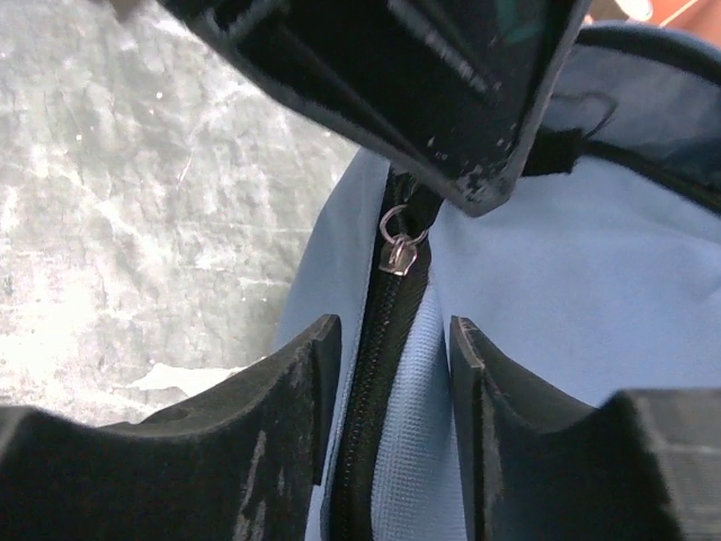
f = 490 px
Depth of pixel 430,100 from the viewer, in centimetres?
9.2 centimetres
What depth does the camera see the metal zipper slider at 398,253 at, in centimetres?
12.6 centimetres
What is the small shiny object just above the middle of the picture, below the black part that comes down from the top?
It is a metal zipper slider with a ring on it.
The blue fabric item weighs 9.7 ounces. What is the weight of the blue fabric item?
9.7 ounces
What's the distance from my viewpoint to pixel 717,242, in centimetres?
23.7 centimetres
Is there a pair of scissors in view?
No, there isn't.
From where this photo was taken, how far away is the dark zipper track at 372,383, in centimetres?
12.4 centimetres
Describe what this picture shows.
Black gripper parts surround a blue fabric item with a dark zipper, which rests on a speckled, light grey surface.
